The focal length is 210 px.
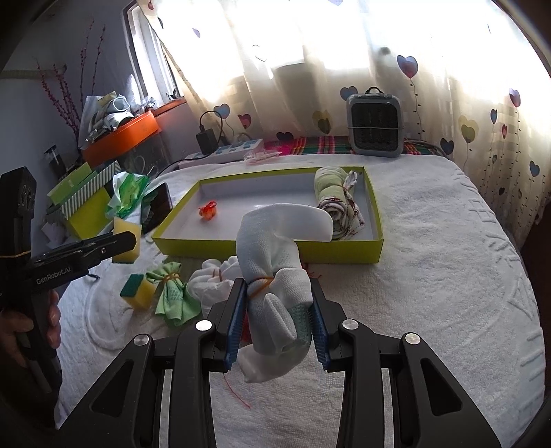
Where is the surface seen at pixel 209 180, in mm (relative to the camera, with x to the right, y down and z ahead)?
(-111, -88, 350)

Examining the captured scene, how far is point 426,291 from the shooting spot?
15.6 cm

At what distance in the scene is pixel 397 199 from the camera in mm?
254

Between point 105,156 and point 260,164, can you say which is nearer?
point 260,164

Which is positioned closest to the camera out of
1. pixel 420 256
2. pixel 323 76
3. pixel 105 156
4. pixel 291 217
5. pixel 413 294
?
pixel 291 217

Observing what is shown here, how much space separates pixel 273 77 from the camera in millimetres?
417

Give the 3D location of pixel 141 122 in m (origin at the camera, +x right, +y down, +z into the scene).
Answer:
(-0.406, -0.332, 0.492)

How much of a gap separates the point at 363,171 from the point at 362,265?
5.82 inches

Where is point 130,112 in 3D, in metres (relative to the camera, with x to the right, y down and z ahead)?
(-0.467, -0.386, 0.489)

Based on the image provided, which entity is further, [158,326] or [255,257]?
[158,326]

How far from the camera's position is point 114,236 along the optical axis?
15.6 cm

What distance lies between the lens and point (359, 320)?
0.518 ft

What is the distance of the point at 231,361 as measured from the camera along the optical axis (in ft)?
0.229

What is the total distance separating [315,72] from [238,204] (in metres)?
0.399

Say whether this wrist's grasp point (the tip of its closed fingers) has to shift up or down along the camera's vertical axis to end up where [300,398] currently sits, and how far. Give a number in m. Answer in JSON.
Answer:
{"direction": "down", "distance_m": 0.086}

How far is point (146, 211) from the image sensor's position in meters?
0.380

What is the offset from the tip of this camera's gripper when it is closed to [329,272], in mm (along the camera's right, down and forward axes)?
(54, 4, 72)

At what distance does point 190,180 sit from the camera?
46.6cm

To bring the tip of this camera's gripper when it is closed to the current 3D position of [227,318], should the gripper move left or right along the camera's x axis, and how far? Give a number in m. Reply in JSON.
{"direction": "left", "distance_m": 0.021}

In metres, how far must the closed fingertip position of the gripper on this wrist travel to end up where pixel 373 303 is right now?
0.098

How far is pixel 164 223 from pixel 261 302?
0.782 ft

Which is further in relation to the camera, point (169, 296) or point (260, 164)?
point (260, 164)

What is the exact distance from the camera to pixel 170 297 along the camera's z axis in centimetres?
18.7

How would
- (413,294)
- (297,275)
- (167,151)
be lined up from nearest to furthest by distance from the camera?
(297,275), (413,294), (167,151)

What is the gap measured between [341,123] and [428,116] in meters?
0.249

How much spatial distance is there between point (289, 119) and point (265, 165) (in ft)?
0.655

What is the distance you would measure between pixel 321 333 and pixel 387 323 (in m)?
0.110
